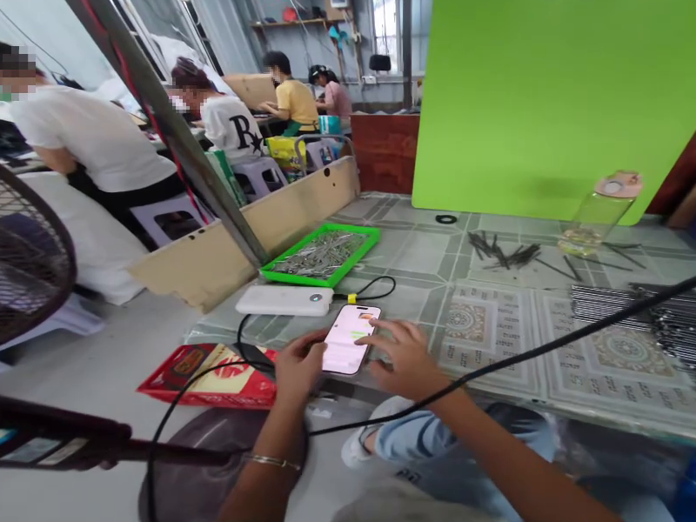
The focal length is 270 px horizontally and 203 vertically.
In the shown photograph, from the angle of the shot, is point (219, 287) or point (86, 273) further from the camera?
point (86, 273)

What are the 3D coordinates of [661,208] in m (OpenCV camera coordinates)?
(0.800, -0.184, 0.565)

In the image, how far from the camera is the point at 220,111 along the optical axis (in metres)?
2.01

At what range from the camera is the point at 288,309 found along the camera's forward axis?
0.48 m

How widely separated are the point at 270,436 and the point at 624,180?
2.351ft

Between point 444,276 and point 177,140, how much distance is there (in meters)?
0.48

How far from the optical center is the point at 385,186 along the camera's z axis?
91.2 centimetres

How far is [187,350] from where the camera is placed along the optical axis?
1.25 m

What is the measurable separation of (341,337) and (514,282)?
354mm

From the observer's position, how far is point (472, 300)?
0.45 meters

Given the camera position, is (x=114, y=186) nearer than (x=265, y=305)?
No

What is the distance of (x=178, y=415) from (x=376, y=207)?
1.17 m

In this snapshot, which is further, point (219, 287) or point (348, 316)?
point (219, 287)

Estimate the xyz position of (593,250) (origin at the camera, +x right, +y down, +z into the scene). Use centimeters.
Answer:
(56.4, -3.5, 53.3)

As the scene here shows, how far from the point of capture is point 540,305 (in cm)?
41.8

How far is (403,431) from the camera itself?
0.58 metres

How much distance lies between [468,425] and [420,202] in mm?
731

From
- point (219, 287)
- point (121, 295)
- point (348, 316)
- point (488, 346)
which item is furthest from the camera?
point (121, 295)

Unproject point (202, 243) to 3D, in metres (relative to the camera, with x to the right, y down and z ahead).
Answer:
(-0.227, -0.036, 0.503)

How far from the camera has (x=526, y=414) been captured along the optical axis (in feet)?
1.56

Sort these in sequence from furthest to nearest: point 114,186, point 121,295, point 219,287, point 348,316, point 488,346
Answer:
point 121,295
point 114,186
point 219,287
point 348,316
point 488,346

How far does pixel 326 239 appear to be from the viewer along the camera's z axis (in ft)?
2.20

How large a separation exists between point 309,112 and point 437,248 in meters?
2.82
